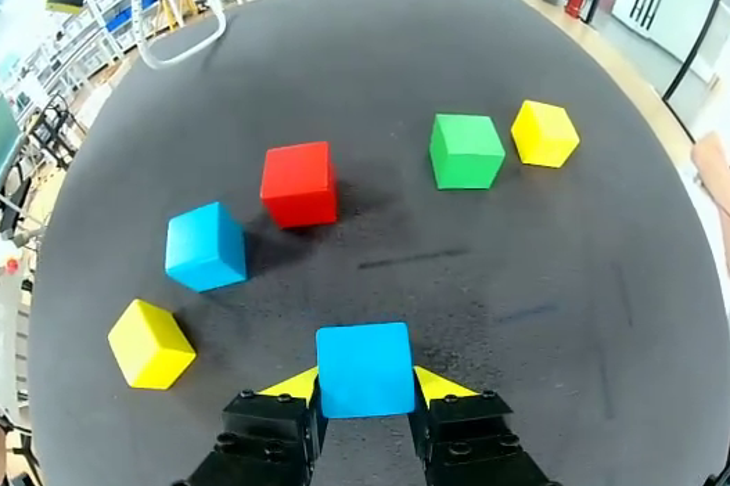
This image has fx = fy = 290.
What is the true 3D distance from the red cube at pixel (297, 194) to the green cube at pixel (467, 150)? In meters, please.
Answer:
About 0.081 m
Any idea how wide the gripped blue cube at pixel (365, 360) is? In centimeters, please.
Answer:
About 2.9 cm
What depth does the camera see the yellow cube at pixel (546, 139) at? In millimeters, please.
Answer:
About 136 mm
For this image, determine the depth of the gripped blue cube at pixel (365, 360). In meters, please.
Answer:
About 0.087 m
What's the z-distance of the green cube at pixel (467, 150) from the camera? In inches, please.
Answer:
About 5.0 in
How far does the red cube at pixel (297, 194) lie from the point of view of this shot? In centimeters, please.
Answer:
About 12.0 cm
